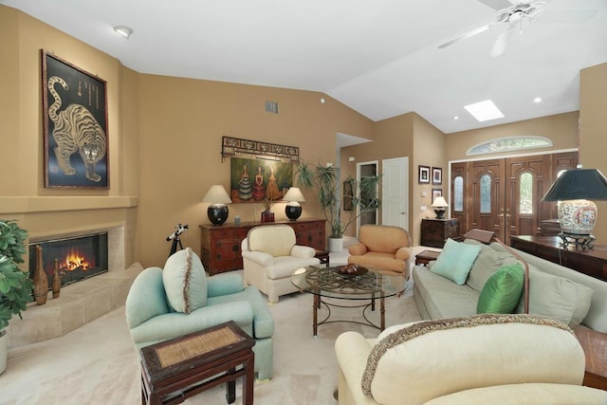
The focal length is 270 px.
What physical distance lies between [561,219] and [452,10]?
8.66 feet

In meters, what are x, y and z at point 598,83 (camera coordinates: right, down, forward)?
(4.26, -1.71, 3.94)

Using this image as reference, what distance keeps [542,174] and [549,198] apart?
4.47m

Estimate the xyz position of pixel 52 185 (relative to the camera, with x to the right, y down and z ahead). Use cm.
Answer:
(-266, -18, 290)

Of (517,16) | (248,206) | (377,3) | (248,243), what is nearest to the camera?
(517,16)

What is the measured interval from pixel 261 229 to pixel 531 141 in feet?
20.4

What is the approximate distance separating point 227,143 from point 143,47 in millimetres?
1859

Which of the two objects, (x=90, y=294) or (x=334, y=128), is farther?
(x=334, y=128)

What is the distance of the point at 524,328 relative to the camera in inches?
37.9

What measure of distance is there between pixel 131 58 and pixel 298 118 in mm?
3134

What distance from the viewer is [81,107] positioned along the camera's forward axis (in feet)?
10.5

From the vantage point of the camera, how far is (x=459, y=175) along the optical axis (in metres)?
7.14

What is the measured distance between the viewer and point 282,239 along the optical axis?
398 centimetres

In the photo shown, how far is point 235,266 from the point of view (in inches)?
183

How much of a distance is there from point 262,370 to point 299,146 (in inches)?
187

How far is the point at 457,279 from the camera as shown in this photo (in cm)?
274

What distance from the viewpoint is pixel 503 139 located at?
6.38m

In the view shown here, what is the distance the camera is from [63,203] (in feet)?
9.50

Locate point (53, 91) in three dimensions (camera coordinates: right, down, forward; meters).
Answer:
(-2.66, -1.18, 2.91)

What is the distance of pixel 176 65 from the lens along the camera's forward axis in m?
4.19

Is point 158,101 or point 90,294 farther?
point 158,101

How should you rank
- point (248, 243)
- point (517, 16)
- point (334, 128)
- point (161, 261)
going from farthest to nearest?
point (334, 128) → point (161, 261) → point (248, 243) → point (517, 16)

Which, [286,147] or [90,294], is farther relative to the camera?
[286,147]
